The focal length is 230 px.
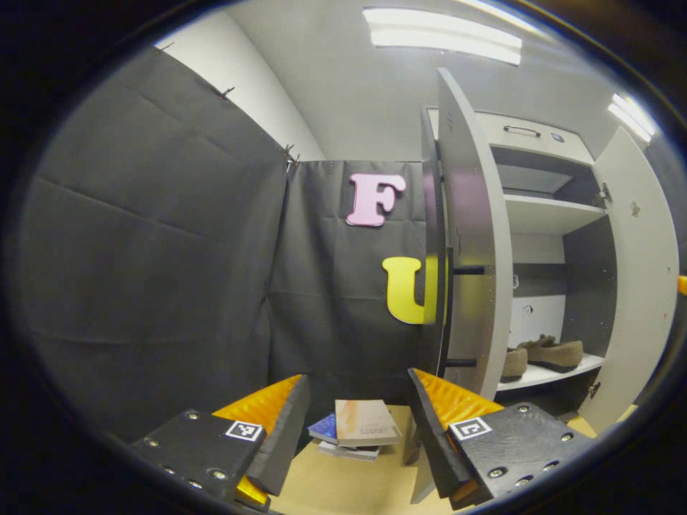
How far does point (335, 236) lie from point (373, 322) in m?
0.519

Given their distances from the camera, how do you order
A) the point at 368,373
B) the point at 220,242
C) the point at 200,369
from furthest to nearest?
the point at 368,373, the point at 220,242, the point at 200,369

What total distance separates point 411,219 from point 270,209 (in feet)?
2.444

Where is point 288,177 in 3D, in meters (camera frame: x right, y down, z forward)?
(-0.336, -0.552, 1.293)

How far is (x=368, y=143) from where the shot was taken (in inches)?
105.40

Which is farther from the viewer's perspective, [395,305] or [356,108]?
[356,108]

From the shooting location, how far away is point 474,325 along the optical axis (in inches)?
8.52

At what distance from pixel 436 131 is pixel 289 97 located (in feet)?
7.202

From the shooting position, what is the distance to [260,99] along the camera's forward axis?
4.476ft

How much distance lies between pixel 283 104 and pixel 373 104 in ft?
3.095

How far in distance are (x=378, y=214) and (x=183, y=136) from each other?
1.020 metres

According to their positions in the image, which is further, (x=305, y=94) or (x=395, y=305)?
(x=305, y=94)

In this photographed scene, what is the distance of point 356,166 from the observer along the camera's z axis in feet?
4.212

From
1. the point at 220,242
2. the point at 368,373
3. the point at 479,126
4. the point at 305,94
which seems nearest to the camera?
the point at 479,126

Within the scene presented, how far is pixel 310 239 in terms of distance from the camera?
3.816ft

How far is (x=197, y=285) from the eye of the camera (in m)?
0.695

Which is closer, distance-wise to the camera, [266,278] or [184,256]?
[184,256]

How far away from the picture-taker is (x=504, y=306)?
16.0 centimetres

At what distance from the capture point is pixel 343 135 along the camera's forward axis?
2545mm

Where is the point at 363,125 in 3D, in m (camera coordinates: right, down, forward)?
(0.230, -1.795, 2.314)

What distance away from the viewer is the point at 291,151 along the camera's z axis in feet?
4.483

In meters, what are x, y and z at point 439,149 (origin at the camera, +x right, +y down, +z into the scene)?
(0.239, -0.312, 0.485)

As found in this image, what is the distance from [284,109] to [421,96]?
4.583 feet
